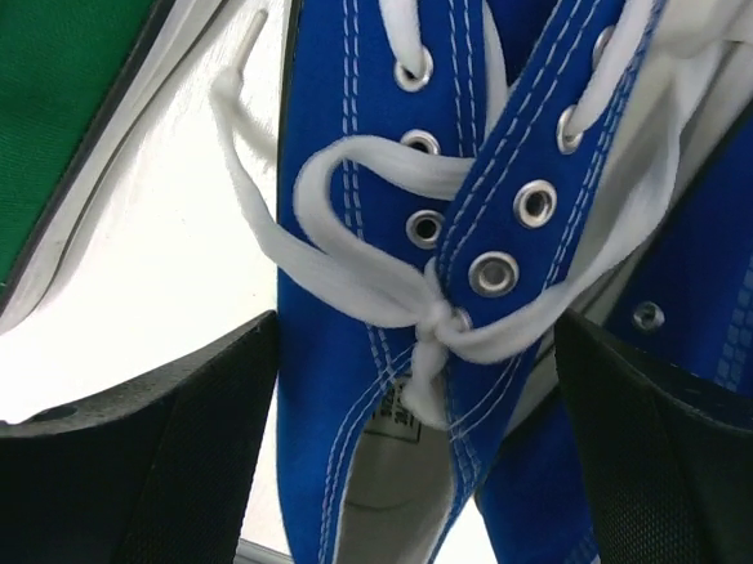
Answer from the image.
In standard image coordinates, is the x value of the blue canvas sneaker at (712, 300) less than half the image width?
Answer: no
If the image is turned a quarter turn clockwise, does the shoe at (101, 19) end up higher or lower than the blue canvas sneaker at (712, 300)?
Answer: higher
